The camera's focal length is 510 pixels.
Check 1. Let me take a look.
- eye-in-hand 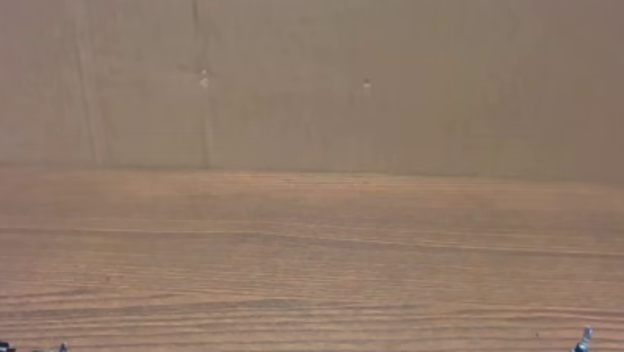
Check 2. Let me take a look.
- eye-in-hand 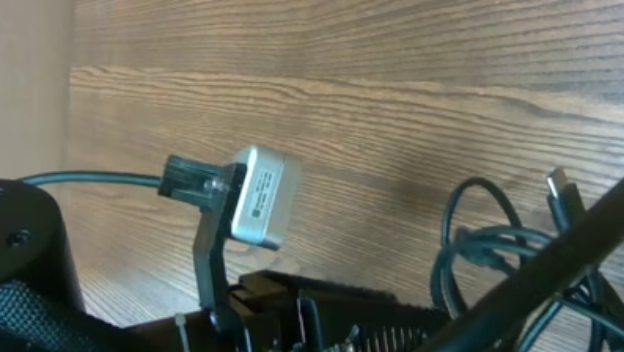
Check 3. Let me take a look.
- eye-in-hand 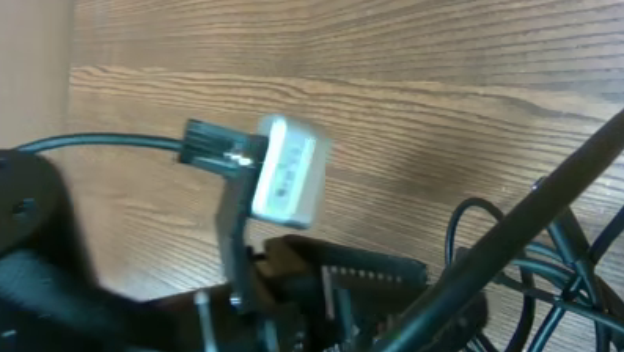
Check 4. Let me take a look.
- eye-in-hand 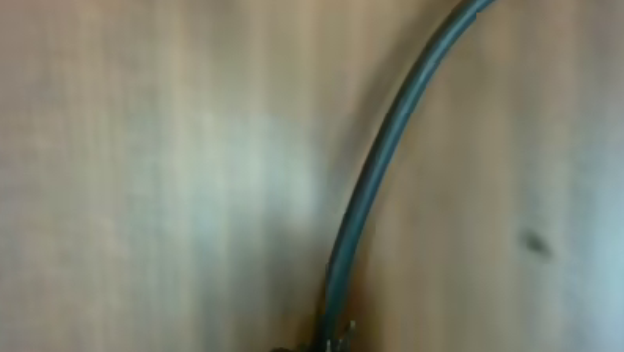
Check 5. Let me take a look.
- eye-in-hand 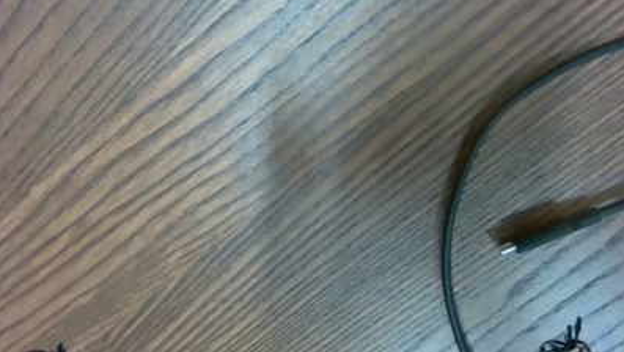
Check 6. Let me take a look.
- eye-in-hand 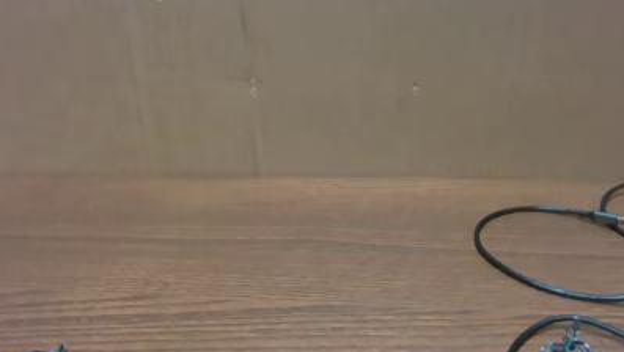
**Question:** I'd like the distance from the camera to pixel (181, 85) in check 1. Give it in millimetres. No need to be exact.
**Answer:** 609 mm

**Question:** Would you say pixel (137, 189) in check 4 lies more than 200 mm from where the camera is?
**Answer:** no

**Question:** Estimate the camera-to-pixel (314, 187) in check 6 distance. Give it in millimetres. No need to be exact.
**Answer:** 612 mm

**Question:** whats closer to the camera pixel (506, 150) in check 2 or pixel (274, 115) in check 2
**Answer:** pixel (506, 150) in check 2

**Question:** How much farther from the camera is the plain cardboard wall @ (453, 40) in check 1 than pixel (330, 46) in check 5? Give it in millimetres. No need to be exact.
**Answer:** 359 mm

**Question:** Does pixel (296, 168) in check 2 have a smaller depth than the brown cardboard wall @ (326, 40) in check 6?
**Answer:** yes

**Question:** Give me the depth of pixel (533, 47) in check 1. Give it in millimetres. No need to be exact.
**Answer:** 553 mm

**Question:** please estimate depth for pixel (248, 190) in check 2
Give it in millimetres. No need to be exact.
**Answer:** 215 mm

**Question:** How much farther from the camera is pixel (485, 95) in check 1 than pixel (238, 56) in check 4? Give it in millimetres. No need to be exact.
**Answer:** 481 mm

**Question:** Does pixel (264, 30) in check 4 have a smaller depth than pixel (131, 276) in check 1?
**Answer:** yes

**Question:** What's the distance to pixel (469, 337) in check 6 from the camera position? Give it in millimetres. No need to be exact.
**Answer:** 361 mm

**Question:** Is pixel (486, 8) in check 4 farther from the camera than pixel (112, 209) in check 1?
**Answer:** no

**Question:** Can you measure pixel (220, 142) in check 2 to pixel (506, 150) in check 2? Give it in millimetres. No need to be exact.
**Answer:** 300 mm

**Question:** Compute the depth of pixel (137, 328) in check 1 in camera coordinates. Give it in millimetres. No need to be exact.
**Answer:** 373 mm

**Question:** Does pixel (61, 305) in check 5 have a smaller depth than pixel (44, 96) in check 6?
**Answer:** yes

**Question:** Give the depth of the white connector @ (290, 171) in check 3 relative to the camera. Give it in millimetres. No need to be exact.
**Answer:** 197 mm

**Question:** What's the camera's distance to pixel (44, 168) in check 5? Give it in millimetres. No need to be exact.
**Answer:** 229 mm

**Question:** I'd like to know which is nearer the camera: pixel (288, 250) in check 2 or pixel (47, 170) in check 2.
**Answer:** pixel (288, 250) in check 2

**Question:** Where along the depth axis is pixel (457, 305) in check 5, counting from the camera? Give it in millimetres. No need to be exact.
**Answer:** 221 mm

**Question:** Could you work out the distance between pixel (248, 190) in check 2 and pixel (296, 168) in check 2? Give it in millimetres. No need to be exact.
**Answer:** 24 mm

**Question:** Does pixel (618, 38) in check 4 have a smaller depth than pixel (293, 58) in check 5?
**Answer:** yes

